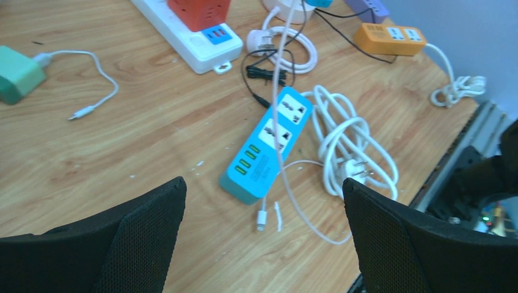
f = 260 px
To bring the blue USB socket block seen at 247,179 horizontally closer to the green plug seen at 22,73, is moving it leftward in the image the wrong way?
Answer: no
Taking horizontal pixel position as a number rising toward the right, does the blue USB socket block seen at 247,179 score lower than the green plug seen at 22,73?
Answer: no
